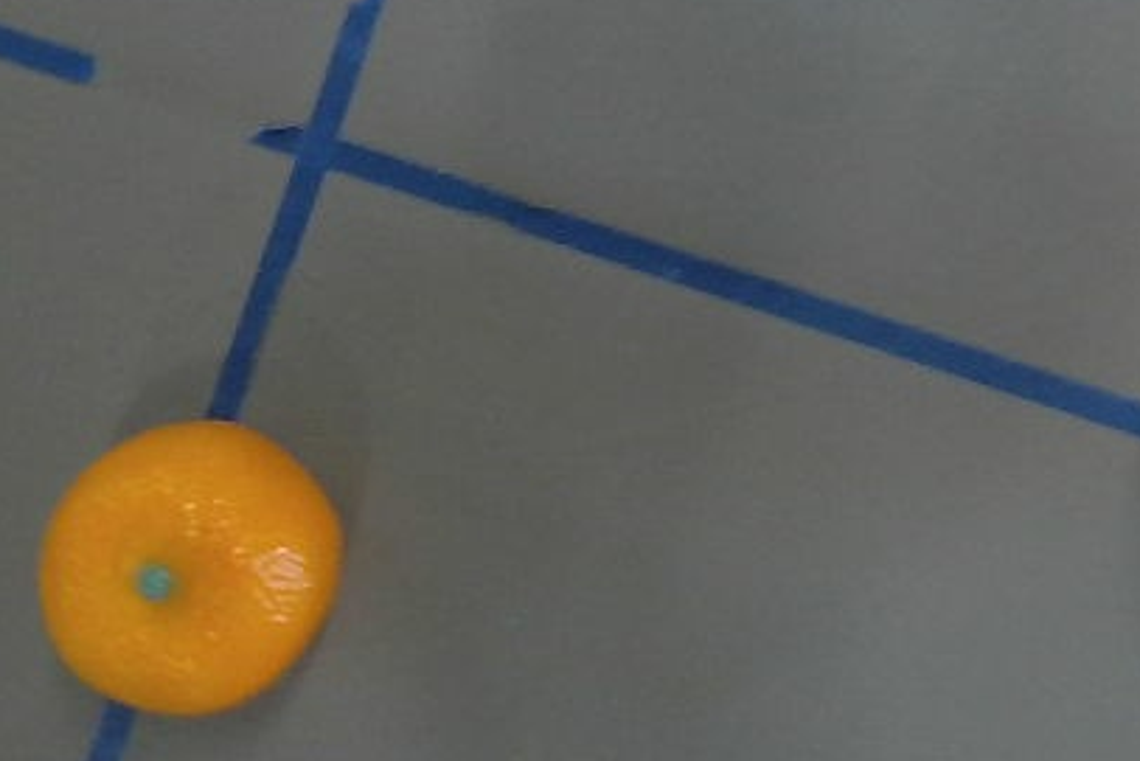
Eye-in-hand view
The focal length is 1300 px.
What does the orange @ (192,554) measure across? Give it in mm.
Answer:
Maybe 79 mm.
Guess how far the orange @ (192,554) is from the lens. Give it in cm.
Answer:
The camera is 34.6 cm from the orange @ (192,554).
